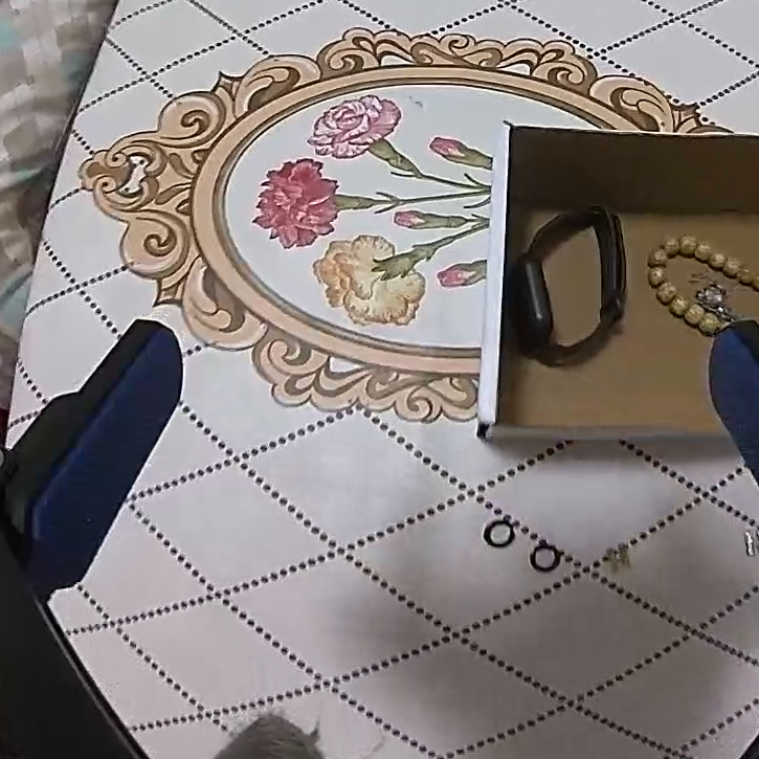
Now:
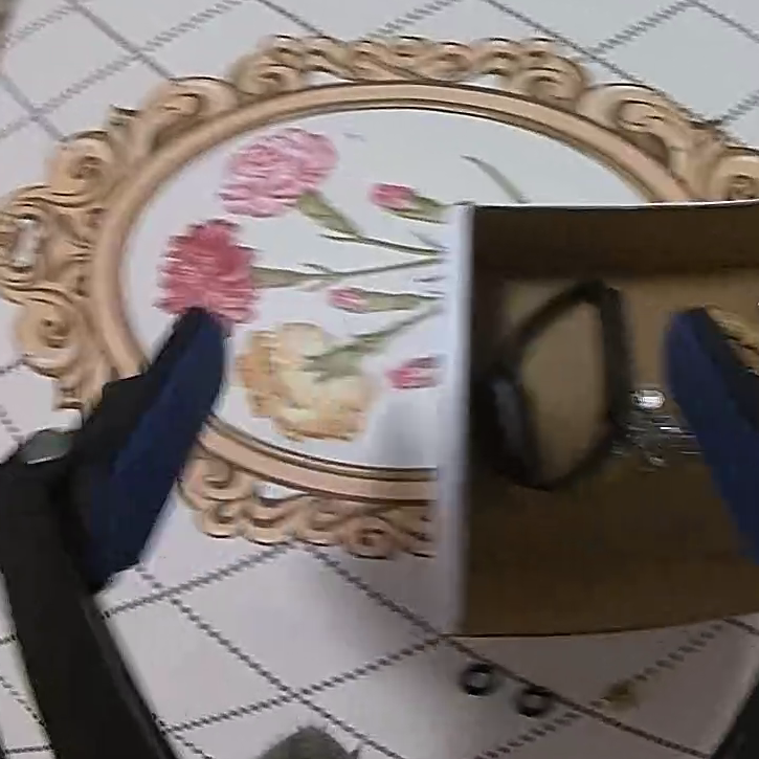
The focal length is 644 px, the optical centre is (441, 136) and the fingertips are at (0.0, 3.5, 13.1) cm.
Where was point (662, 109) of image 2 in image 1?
[652, 95]
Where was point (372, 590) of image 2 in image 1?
[415, 450]
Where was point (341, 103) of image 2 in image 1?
[406, 79]
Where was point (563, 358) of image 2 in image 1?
[577, 261]
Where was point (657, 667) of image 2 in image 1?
[649, 533]
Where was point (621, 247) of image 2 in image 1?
[618, 180]
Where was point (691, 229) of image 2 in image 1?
[670, 163]
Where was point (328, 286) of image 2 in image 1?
[394, 209]
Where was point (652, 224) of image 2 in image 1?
[641, 152]
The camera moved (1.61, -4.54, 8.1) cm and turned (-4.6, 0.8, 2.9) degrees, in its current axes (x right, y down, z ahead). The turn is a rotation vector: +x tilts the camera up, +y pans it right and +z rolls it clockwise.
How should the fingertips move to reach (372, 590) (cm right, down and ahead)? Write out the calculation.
Match in image 1: (415, 450)
Lens distortion: too large to triangulate
Estimated depth ~ 18.7 cm
Right of the camera ~ -2.5 cm
Down from the camera ~ 16.2 cm
From the fingertips = (right, down, depth) - fingertips = (-2.5, 16.2, 18.7) - (0.0, 3.5, 13.1) = (-2.5, 12.7, 5.6) cm
Between the fingers? no
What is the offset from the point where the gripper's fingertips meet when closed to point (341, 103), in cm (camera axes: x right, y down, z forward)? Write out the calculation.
Match in image 1: (406, 79)
Lens distortion: small
Corrected for the turn = (406, 79) rotated by (4.6, -0.8, -2.9) degrees = (392, 28)
Shift in y = 28 - 103 = -75 px
Pixels from centre = 28 - 136 = -108 px
Depth = (focal length * move down - pixels from centre * move ahead) / shift = (644 * (-4.54) - (-108) * 8.1) / (-75) = (-2923.76 - (-874.8)) / (-75) = -2048.96 / (-75) = 27.3 cm
Right of the camera = (x - centre x) * depth / focal length = (341 - 441) * 27.3 / 644 = -4.2 cm
Down from the camera = (y - centre y) * depth / focal length = (103 - 136) * 27.3 / 644 = -1.4 cm
From the fingertips = (right, down, depth) - fingertips = (-4.2, -1.4, 27.3) - (0.0, 3.5, 13.1) = (-4.2, -4.9, 14.2) cm
Between the fingers? no
